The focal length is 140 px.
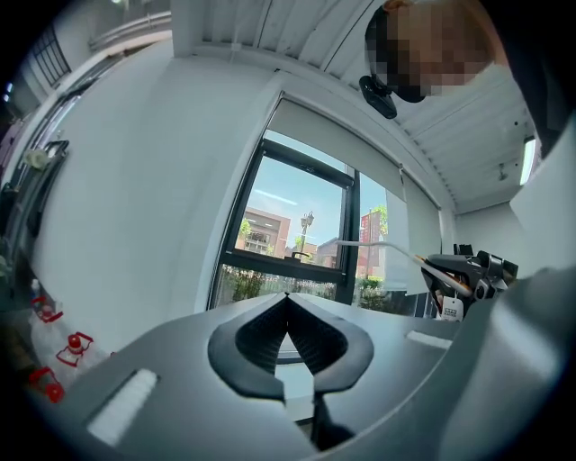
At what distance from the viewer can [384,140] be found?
122.4 centimetres

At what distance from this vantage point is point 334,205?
1.07m

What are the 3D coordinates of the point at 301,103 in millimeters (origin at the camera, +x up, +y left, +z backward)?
(1185, -130, -1036)

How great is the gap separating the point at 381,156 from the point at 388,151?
0.14 m

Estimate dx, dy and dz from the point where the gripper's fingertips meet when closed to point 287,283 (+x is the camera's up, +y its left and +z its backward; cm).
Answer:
(-31.0, 0.8, -73.8)

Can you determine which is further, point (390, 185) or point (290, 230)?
point (390, 185)

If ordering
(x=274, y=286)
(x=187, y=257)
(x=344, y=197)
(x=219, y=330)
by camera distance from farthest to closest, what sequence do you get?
(x=344, y=197) → (x=274, y=286) → (x=187, y=257) → (x=219, y=330)

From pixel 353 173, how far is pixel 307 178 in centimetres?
46.3

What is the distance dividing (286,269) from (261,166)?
0.72m

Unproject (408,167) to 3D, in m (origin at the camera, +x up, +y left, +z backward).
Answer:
(0.826, -1.673, -1.431)

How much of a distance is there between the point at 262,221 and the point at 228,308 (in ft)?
2.60

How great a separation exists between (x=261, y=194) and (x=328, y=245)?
1.984 feet

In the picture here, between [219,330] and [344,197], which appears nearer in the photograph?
[219,330]

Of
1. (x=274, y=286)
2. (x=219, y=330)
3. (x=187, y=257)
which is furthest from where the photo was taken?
(x=274, y=286)

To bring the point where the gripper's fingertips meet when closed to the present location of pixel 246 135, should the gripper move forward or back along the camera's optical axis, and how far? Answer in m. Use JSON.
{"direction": "forward", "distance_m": 0.457}

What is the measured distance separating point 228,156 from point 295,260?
2.294ft

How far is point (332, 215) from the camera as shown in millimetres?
1047

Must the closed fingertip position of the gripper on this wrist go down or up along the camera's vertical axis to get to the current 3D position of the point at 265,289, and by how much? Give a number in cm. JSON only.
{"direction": "down", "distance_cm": 33.6}

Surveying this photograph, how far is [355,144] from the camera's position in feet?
3.89

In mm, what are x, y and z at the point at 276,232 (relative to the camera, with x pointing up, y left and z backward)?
(-34, 69, -871)

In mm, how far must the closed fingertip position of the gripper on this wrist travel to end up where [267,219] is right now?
776

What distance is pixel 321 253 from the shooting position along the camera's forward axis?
0.95 metres

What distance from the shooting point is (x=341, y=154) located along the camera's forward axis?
1.06 meters

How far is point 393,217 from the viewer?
122.5 cm

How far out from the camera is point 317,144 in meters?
0.99

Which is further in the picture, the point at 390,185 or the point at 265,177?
the point at 390,185

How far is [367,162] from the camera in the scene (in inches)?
46.43
